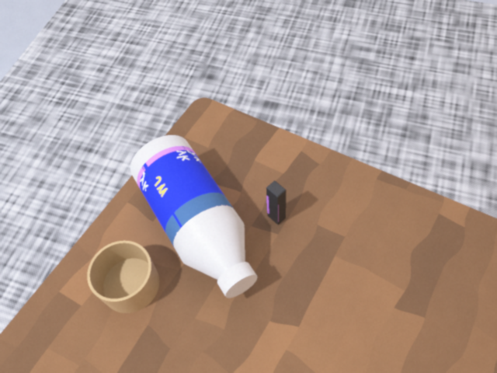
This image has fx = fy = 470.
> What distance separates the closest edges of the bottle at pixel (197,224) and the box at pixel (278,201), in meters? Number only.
0.030
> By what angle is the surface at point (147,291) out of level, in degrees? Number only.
89
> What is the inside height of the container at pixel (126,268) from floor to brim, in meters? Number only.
0.031
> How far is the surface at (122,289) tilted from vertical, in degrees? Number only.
90
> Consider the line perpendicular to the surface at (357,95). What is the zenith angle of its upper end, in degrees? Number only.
0
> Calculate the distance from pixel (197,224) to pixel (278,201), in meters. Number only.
0.073
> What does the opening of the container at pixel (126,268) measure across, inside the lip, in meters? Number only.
0.049
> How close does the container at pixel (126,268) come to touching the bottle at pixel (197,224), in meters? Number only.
0.021
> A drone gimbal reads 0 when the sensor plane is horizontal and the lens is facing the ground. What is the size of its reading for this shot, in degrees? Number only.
32
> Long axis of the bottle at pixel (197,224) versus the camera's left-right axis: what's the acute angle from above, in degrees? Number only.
58
